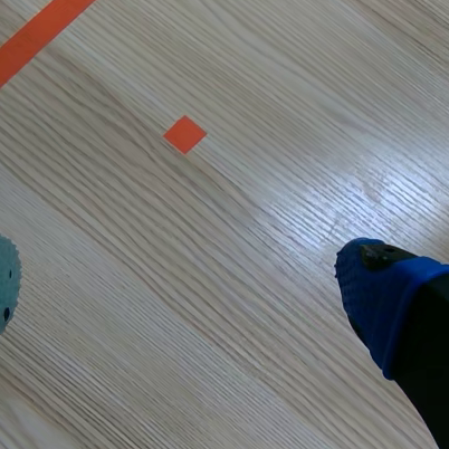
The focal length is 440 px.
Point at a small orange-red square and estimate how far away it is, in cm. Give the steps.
Position in the image: (185, 133)
Edge pixels: (174, 146), (196, 124)
Apparent size = √((196 − 174)² + (146 − 124)²) = 31 px
Real size ≈ 2.0 cm
Depth = focal length × real size / apparent size = 440 × 2.0 / 31 = 28.4 cm
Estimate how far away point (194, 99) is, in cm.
27.7
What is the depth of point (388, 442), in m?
0.245
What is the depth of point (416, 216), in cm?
27.3
